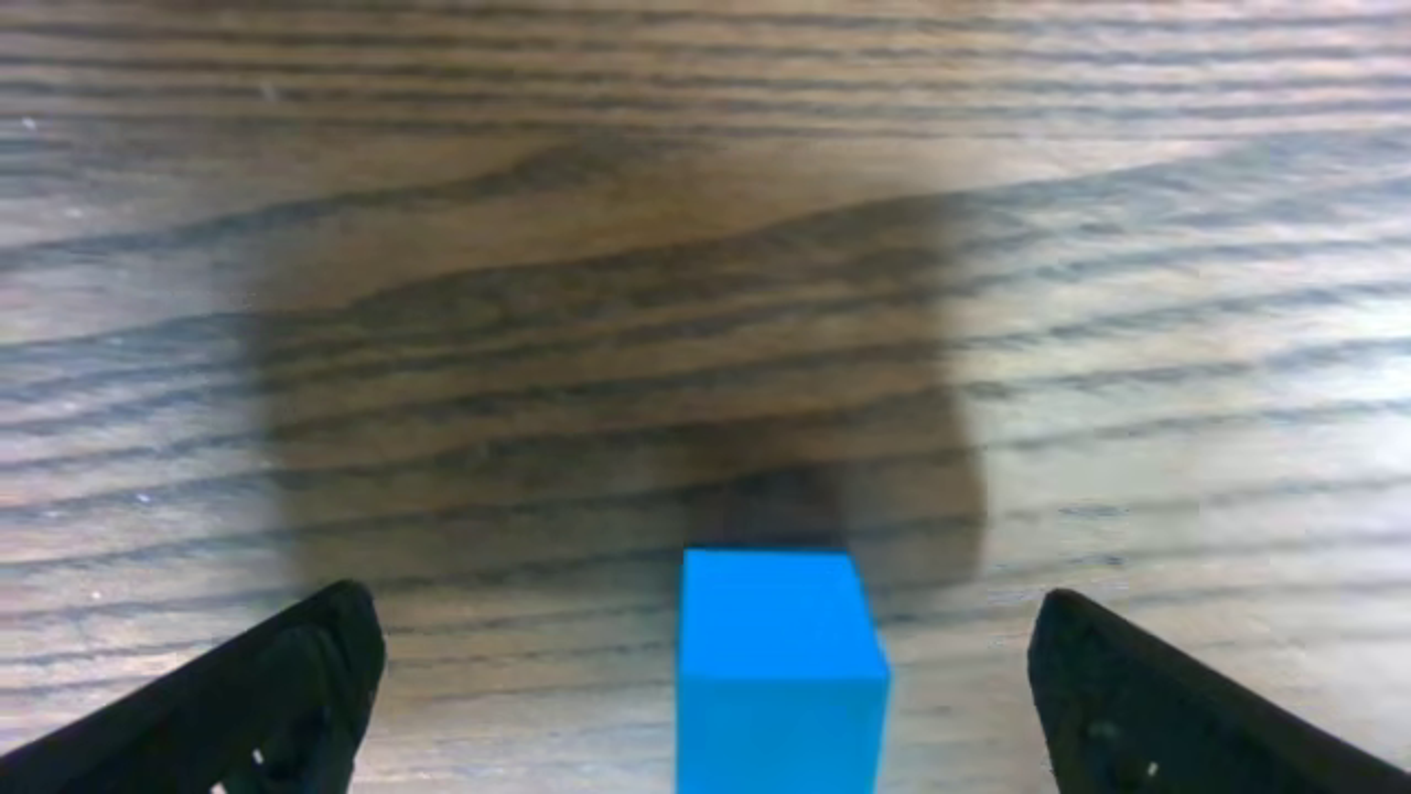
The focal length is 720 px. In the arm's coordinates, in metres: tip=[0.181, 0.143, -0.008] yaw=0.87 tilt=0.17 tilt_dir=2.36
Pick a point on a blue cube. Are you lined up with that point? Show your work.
Blue cube: at (781, 660)
Going straight down, the gripper lands at: (704, 626)
Gap right in the image ≈ 0.009 m
Gap up in the image ≈ 0.003 m
Image right, in the arm's axes = (cos(yaw), sin(yaw)) = (cos(0.87), sin(0.87)) = (0.645, 0.764)
Image up, in the arm's axes = (-sin(yaw), cos(yaw)) = (-0.764, 0.645)
Move = gap right * image right + gap up * image up = 0.009 * (0.645, 0.764) + 0.003 * (-0.764, 0.645) = (0.004, 0.009) m
Goal = tip + move = (0.181, 0.143) + (0.004, 0.009) = (0.185, 0.152) m
Distance to move = sqrt(0.004^2 + 0.009^2) = 0.010 m
Lined up (within 0.02 m)? 0.010 < 0.02, so yes
